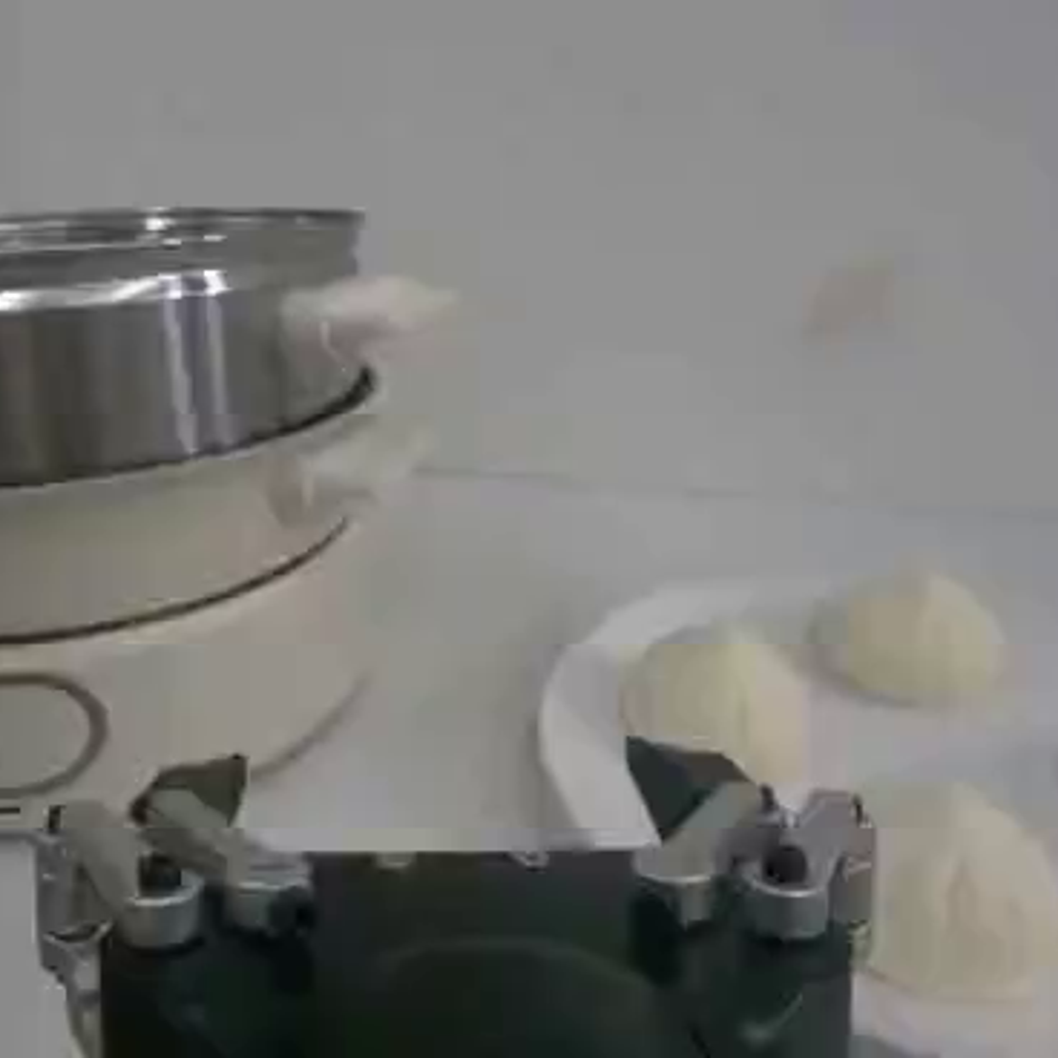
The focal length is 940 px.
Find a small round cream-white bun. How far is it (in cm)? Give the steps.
Position in the image: (717, 691)
Edges: (639, 662), (806, 725)
Span in pixels = √((806 − 639)² + (725 − 662)²) = 178 px
Actual span ≈ 7.5 cm
Depth = focal length × actual span ÷ span in pixels = 940 × 7.5 ÷ 178 = 39.6 cm
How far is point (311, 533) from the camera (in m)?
0.380
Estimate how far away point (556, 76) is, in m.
0.649
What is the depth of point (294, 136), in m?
0.716
